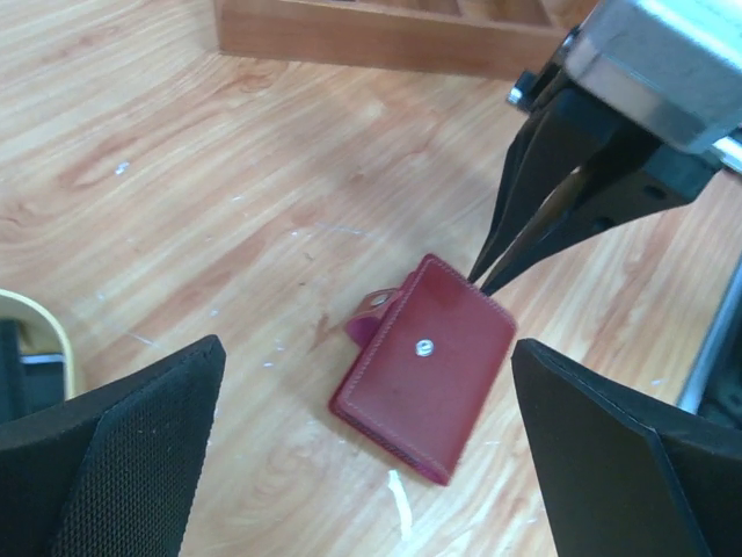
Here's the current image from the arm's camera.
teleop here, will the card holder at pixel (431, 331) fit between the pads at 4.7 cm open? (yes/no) no
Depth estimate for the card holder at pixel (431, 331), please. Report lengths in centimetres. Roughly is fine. 27 cm, roughly.
